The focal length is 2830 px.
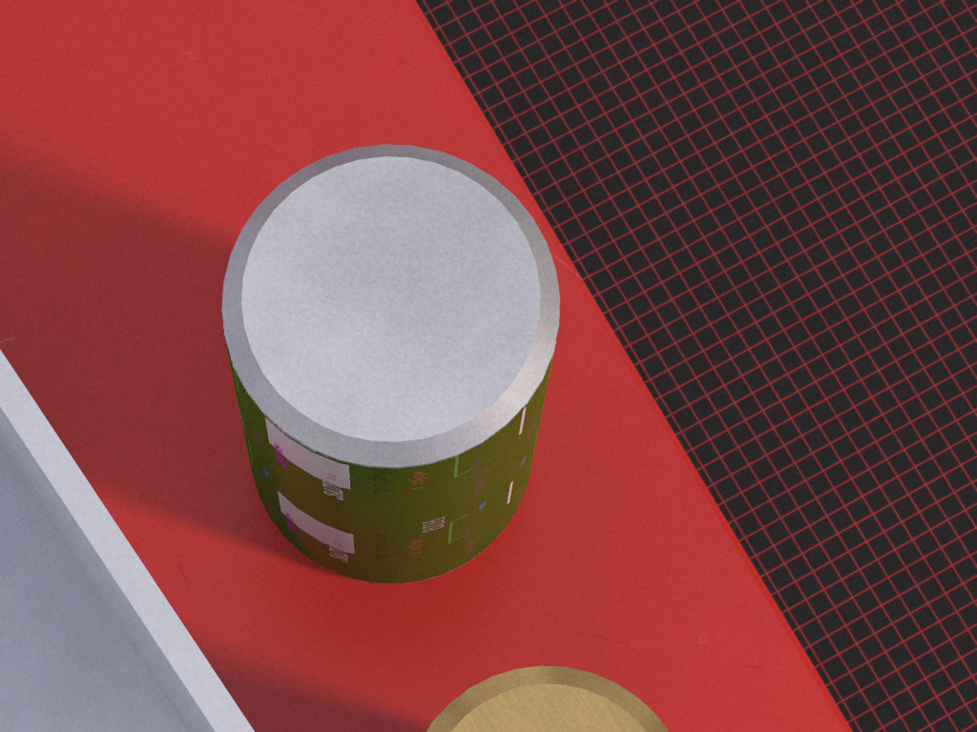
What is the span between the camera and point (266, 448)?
576 millimetres

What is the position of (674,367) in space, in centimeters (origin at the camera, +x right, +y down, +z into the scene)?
(10.5, 0.1, 160.7)

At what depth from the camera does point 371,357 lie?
21.43 inches

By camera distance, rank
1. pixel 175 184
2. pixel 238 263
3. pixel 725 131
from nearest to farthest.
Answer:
pixel 238 263 → pixel 175 184 → pixel 725 131

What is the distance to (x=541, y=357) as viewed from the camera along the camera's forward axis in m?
0.548

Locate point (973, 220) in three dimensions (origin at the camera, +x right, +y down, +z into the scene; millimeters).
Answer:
(281, -84, 1637)

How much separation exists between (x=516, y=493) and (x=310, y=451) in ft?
0.318

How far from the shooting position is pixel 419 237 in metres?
0.551

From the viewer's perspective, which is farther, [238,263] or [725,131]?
[725,131]

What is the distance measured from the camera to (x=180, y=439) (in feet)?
2.179

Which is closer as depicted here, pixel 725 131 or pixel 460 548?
pixel 460 548

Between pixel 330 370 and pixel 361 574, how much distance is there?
11.1cm

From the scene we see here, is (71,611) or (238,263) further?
(71,611)

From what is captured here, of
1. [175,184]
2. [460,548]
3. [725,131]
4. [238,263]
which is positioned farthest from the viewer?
[725,131]

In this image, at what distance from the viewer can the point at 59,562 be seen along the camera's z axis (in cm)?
65.2

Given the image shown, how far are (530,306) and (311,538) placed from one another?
0.348ft

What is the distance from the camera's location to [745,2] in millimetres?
1669

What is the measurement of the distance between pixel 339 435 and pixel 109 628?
132mm

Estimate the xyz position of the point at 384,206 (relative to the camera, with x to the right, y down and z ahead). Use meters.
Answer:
(-0.020, -0.031, 0.553)

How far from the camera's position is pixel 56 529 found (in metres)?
0.639

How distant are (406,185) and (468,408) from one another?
1.84 inches

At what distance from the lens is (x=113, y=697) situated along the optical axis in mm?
644

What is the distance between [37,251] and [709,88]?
1015 mm
